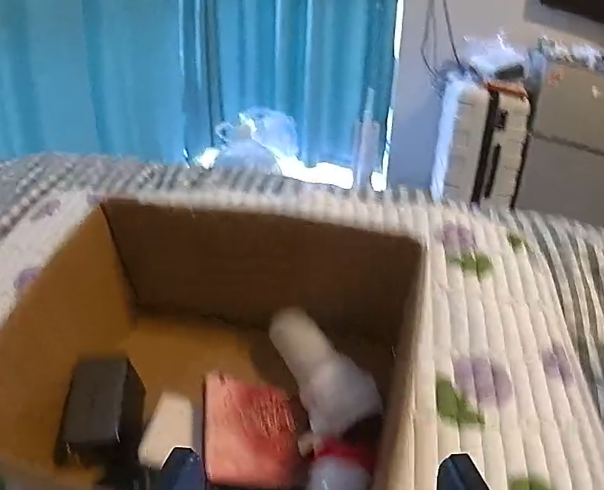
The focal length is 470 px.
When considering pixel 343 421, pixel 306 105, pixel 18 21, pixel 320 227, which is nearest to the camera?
pixel 343 421

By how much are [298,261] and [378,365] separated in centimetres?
9.2

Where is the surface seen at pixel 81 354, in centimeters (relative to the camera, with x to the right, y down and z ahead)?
(-14.9, 6.8, 28.7)

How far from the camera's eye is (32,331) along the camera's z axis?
0.788ft

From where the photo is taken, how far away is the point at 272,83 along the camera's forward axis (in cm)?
208.7

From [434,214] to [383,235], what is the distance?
208mm

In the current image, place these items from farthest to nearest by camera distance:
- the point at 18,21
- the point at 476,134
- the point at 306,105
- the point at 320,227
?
the point at 306,105, the point at 476,134, the point at 18,21, the point at 320,227

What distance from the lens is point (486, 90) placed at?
1447 mm

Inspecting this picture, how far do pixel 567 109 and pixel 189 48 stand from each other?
1562mm

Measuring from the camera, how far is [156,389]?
303 millimetres

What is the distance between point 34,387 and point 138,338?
0.103 metres

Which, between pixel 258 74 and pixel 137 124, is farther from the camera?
pixel 258 74

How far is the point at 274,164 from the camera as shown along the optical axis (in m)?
1.603

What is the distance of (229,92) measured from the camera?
83.81 inches

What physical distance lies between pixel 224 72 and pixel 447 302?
1.978 metres

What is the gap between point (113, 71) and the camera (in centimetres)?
151.2

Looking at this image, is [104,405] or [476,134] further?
[476,134]

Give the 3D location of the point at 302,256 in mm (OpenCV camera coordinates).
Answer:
(0, 7, 294)

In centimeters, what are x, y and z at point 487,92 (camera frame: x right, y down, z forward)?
(60.1, -53.4, 144.2)

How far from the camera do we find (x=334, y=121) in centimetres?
211.5

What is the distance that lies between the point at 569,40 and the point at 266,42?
1285mm

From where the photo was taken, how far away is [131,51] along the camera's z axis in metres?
1.588

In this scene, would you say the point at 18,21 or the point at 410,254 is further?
the point at 18,21
